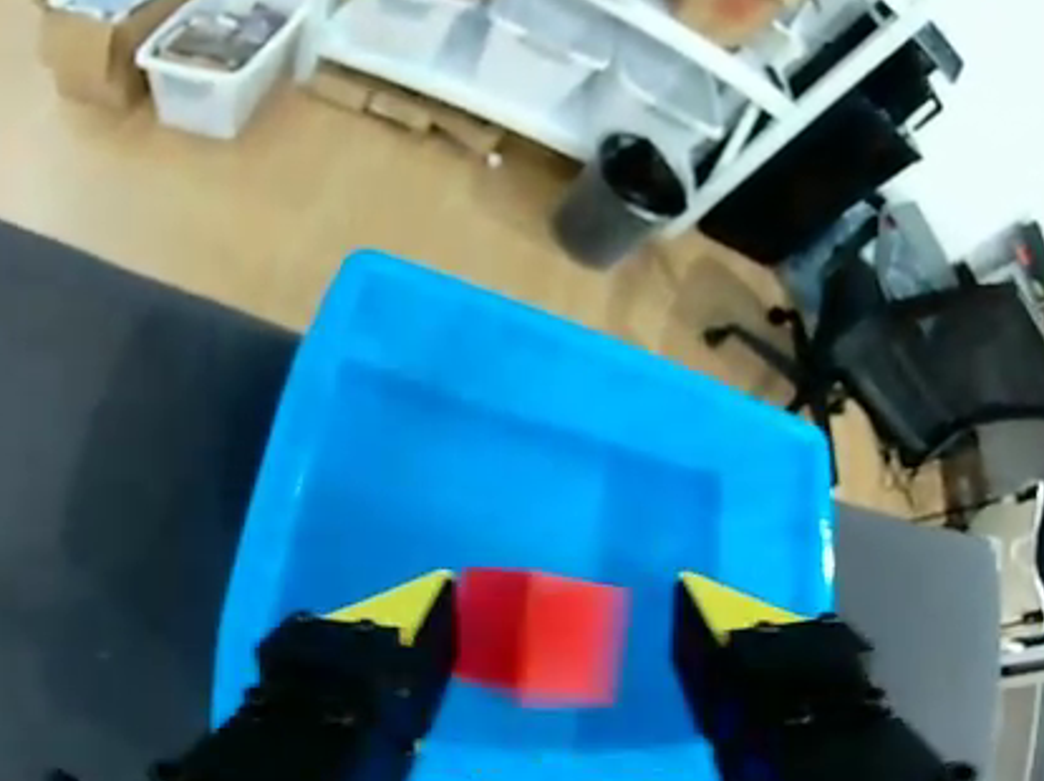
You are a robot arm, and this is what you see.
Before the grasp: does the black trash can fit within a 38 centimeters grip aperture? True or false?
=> true
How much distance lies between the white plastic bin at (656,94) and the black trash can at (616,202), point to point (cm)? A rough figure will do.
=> 35 centimeters
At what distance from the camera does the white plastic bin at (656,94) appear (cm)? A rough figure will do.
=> 117 centimeters
